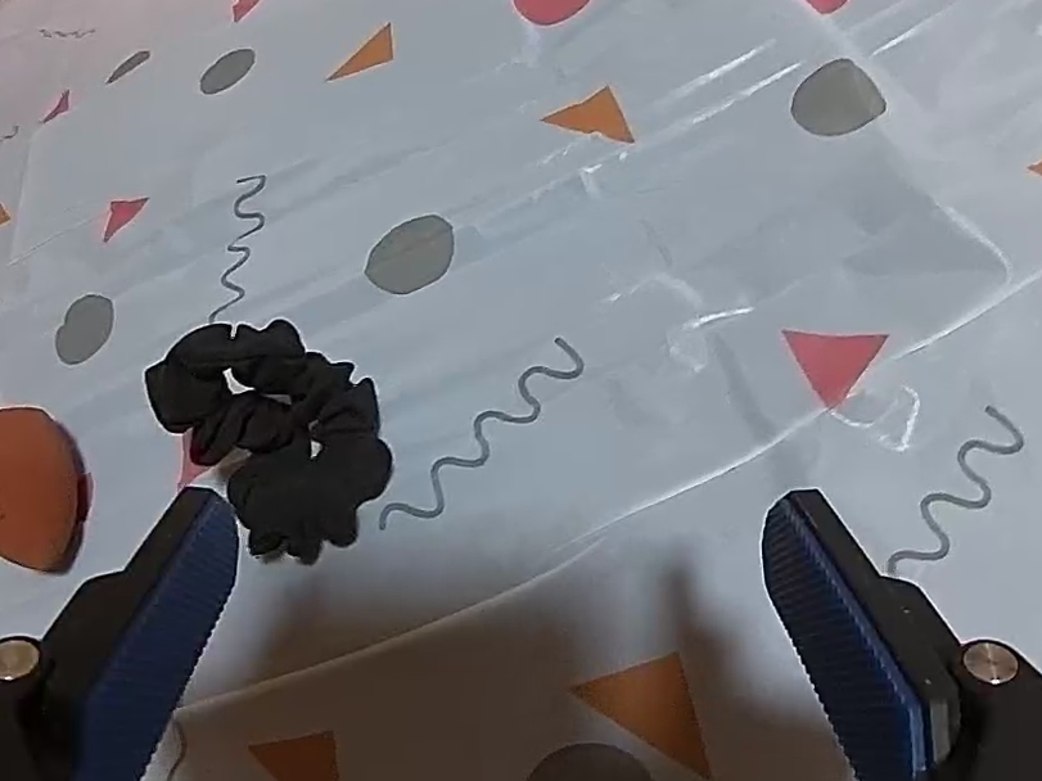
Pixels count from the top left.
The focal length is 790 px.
Against the brown egg-shaped sponge, is the black scrunchie positioned right or left in this shot?
Answer:
right
I need to know whether the black scrunchie is too wide for fingers that open to 10 centimetres. Is it?
Answer:
no
